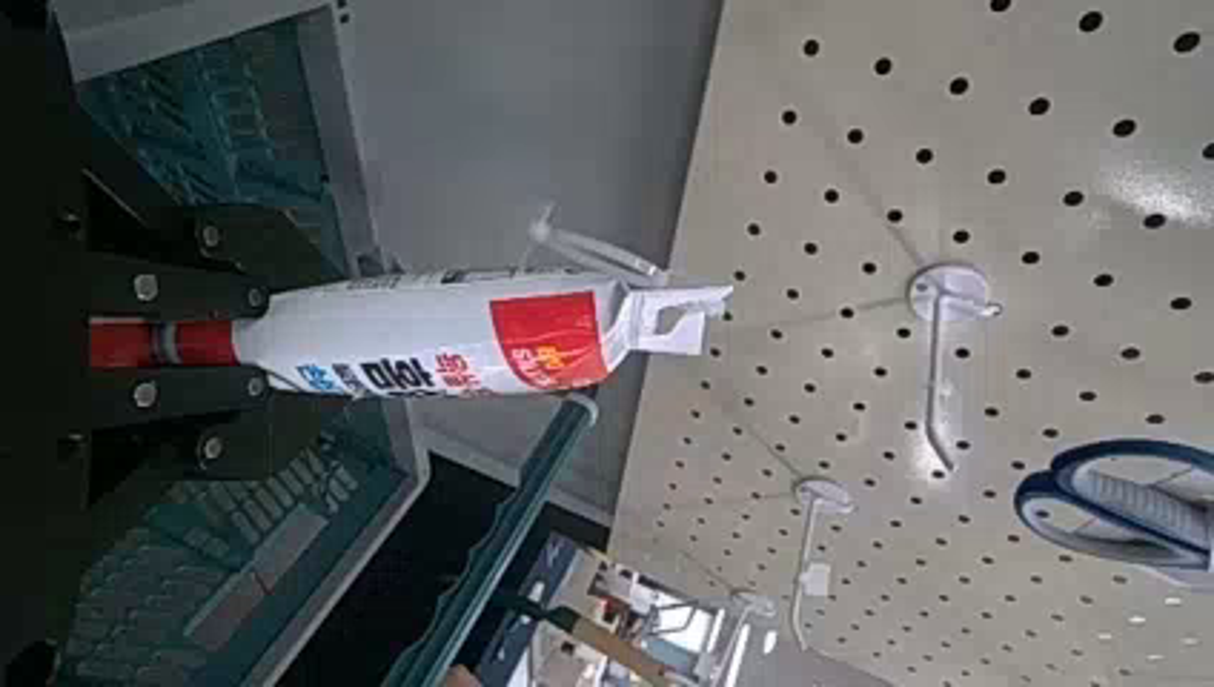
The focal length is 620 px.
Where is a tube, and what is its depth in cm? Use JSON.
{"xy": [430, 333], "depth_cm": 10.4}
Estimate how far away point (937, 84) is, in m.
0.24
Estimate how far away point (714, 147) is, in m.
0.29
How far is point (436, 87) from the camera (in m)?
0.37
